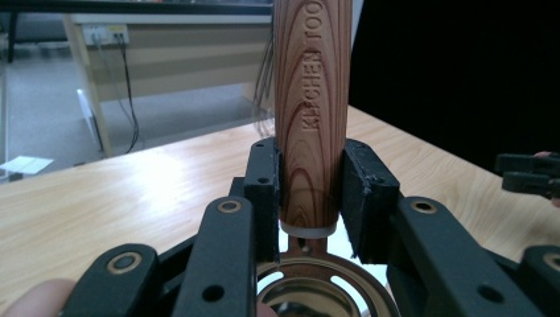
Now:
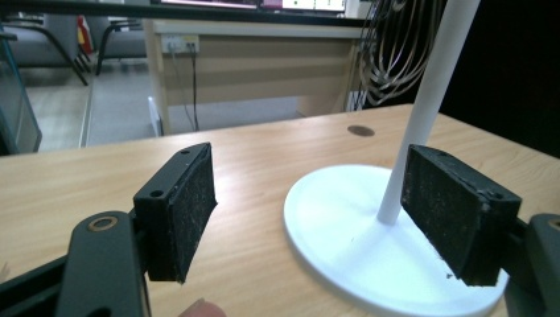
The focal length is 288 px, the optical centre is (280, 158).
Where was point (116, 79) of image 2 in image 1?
[36, 67]
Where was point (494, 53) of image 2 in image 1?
[414, 44]
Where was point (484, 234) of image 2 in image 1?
on the gripper
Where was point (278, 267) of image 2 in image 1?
hidden
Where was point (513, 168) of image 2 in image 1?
[414, 166]
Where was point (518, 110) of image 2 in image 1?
[434, 96]
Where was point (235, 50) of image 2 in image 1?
[170, 39]
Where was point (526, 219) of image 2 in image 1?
hidden
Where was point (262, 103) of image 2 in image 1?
[206, 89]
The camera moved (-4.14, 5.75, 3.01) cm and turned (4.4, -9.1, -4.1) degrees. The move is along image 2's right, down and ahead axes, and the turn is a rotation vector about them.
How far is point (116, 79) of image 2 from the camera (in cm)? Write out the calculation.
Same point in image 1: (36, 67)
Lens distortion: small
Corrected for the turn = (36, 67) rotated by (-4.4, 9.1, 4.1) degrees = (115, 86)
Disparity in y = 86 - 79 = 7 px, too small to triangulate
Depth by eye ~ 288.2 cm
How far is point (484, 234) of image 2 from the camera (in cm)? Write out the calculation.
Same point in image 1: it moves with the camera, so can't triangulate
Depth by eye ~ 7.1 cm
